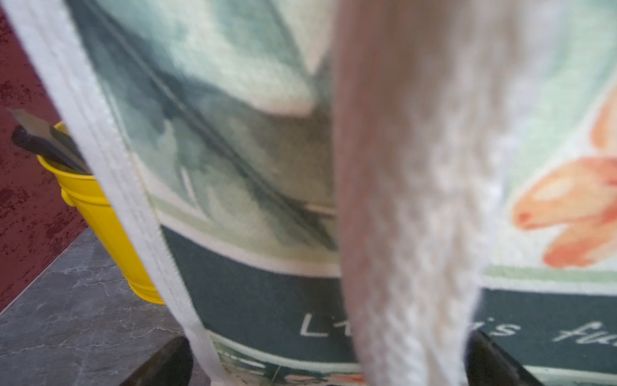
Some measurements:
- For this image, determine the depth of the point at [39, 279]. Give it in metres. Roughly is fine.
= 0.24
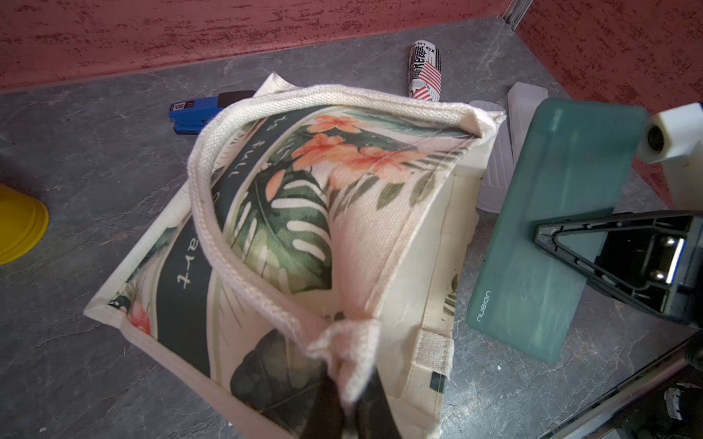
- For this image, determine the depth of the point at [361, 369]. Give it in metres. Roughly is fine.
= 0.07
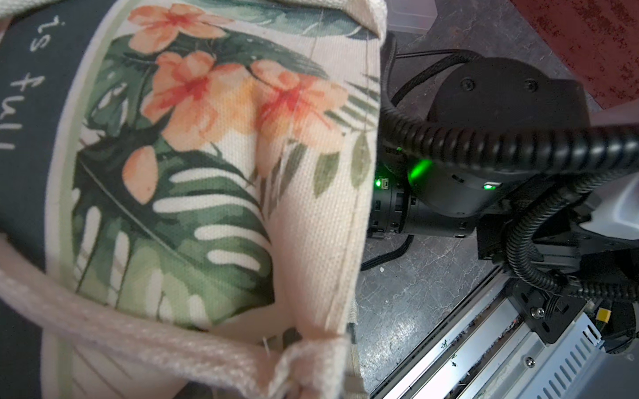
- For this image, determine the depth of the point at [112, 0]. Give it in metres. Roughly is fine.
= 0.12
